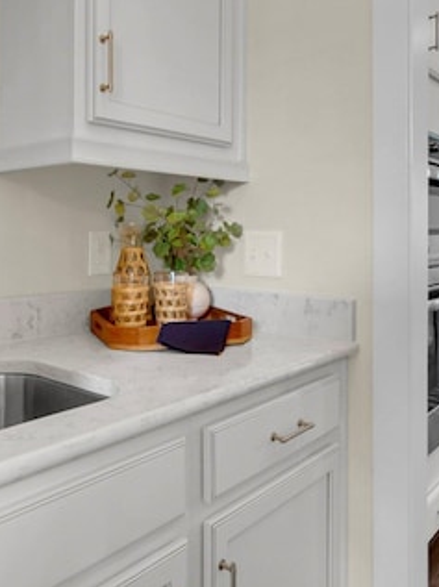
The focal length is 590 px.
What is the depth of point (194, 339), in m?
1.368
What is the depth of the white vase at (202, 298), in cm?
156.5
